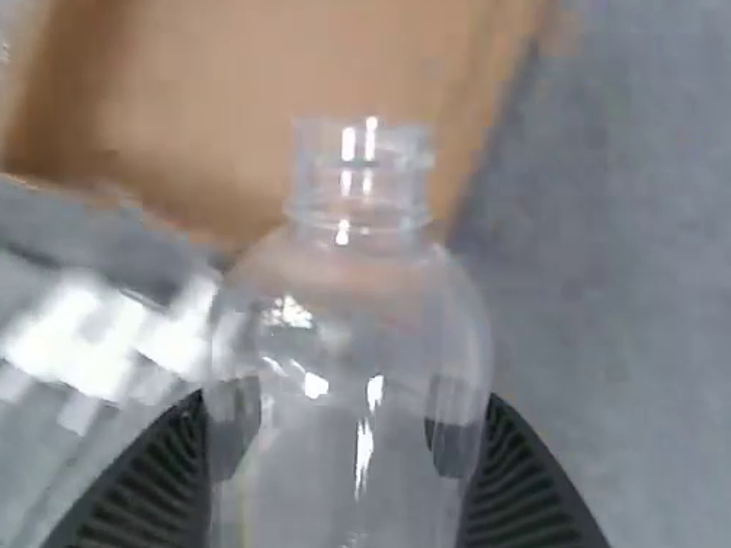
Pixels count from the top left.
Relative to the camera, the cardboard box at column 281, row 71 sits at a depth of 274 mm.
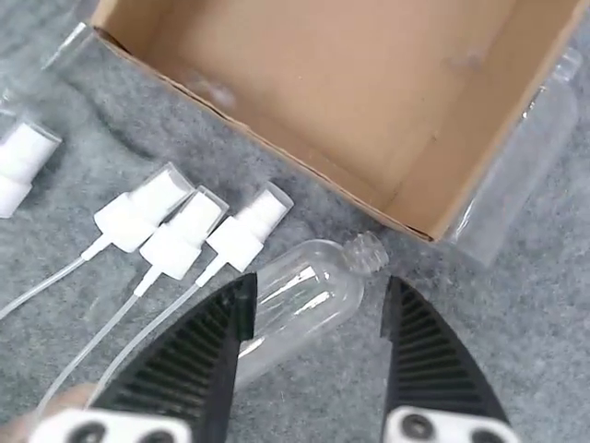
Relative to the camera, the cardboard box at column 304, row 91 sits at a depth of 205 mm.
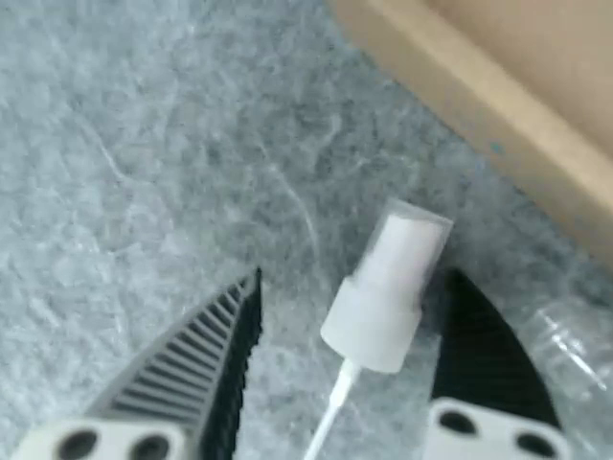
Relative to the camera, the spot at pixel column 157, row 345 sits at a depth of 97 mm.
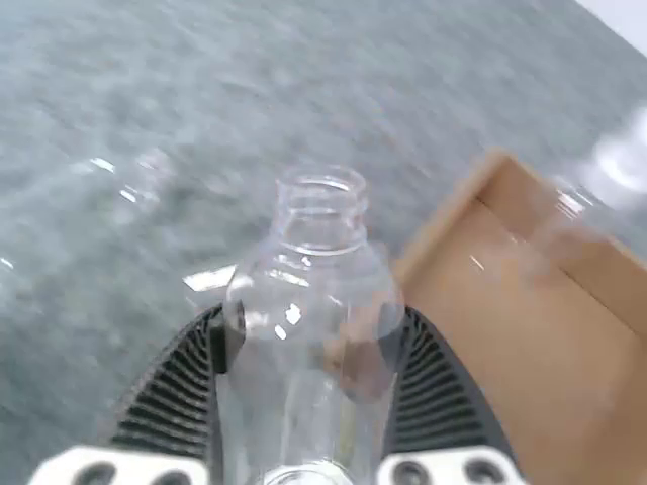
Relative to the camera, the spot at pixel column 107, row 388 sits at a depth of 241 mm.
